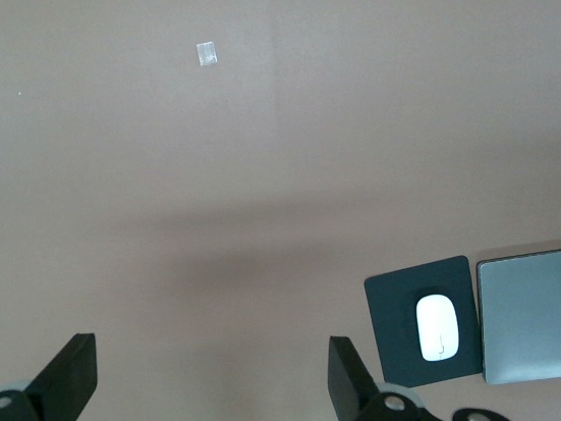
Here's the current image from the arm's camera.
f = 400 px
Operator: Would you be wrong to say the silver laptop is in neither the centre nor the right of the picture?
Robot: Yes
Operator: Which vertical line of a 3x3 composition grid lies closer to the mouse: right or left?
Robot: Right
